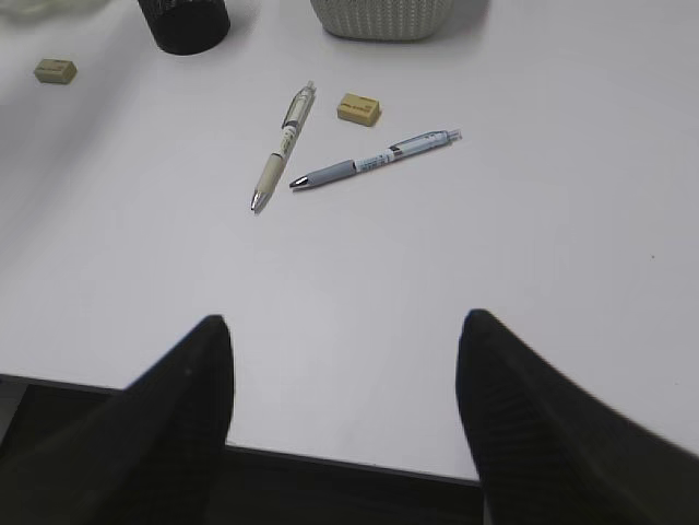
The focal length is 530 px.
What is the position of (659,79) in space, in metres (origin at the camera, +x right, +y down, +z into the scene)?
(0.256, -0.135, 0.450)

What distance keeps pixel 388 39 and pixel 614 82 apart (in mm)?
202

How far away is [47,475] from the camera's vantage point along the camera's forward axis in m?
0.07

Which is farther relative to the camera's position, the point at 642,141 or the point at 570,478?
the point at 642,141

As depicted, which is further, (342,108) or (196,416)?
(342,108)

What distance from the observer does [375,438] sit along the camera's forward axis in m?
0.31

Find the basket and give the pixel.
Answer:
[382,16]

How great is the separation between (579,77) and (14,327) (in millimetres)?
481

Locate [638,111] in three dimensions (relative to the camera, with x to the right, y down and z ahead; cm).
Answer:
(23.0, -10.5, 43.4)

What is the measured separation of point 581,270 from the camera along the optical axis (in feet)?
1.18

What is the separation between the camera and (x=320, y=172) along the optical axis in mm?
418

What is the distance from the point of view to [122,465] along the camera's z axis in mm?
67

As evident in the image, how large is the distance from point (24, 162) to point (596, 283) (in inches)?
18.40

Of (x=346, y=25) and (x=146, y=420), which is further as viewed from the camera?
(x=346, y=25)

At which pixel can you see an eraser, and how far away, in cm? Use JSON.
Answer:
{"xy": [357, 107], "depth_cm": 45.0}

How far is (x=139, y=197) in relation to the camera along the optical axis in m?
0.43

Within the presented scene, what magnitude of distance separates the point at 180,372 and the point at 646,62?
49.7 centimetres

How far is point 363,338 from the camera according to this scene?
348 mm

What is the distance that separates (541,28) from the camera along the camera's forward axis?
49.9 cm
